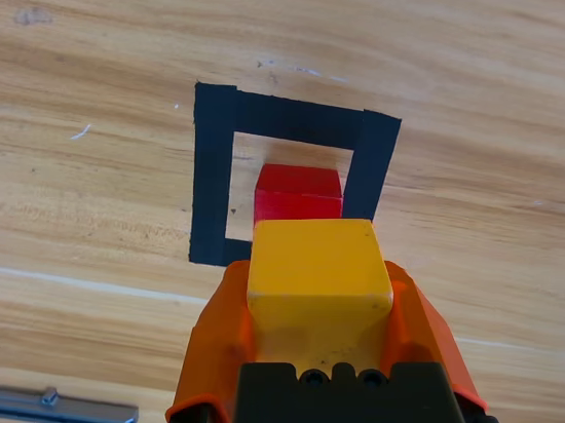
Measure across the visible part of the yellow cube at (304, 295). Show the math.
Actual span ≈ 4.2 cm
Opposite edges: (247, 297), (391, 293)
Span in the image = √((391 - 247)² + (297 - 293)²) = 144 px
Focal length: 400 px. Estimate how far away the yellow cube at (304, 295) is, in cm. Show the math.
Distance = focal length × actual span / span in the image = 400 × 4.2 / 144 = 11.7 cm
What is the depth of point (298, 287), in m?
0.120
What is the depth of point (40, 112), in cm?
20.3
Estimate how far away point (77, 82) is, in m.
0.195
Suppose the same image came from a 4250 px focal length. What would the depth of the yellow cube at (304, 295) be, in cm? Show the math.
Distance = focal length × actual span / span in the image = 4250 × 4.2 / 144 = 124.0 cm
